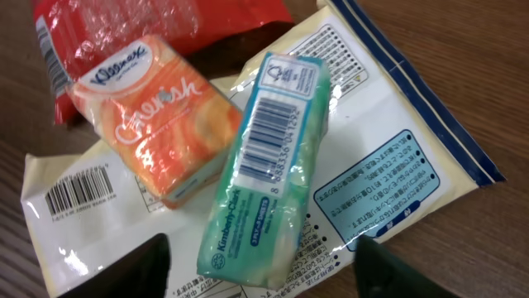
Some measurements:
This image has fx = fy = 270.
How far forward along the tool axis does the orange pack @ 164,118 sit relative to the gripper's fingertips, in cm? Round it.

4 centimeters more.

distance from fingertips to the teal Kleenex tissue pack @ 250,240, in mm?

Looks like 20 millimeters.

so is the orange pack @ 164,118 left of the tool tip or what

yes

